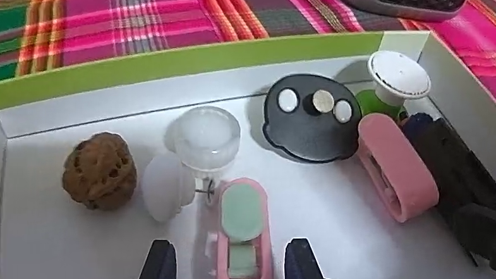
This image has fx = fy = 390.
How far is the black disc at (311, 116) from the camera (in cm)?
18.2
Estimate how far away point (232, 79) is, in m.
0.18
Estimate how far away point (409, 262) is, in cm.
14.4
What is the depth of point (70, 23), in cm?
23.9
